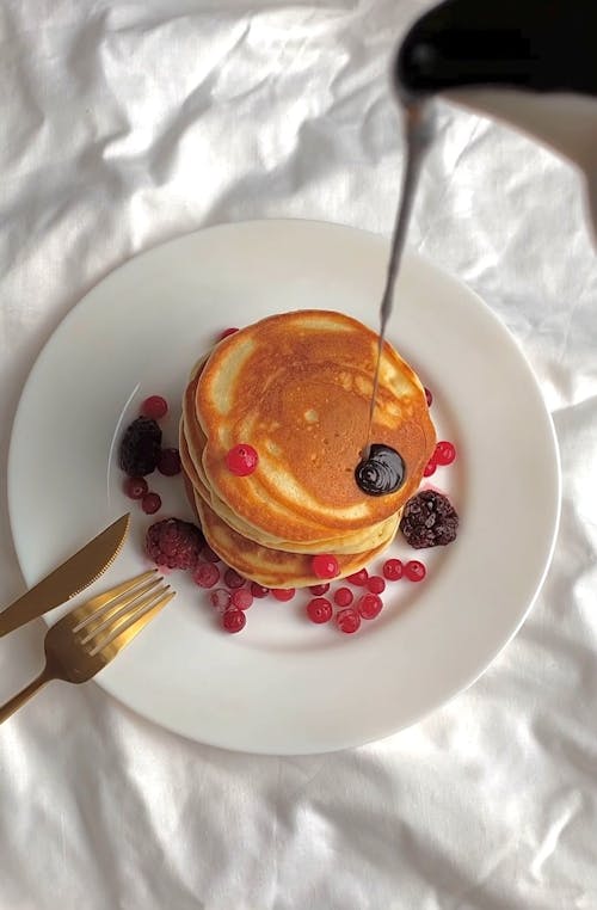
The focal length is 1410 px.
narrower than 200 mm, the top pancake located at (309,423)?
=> Yes.
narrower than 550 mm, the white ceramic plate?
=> Yes.
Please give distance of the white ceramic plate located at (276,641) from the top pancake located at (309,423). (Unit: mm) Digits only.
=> 104
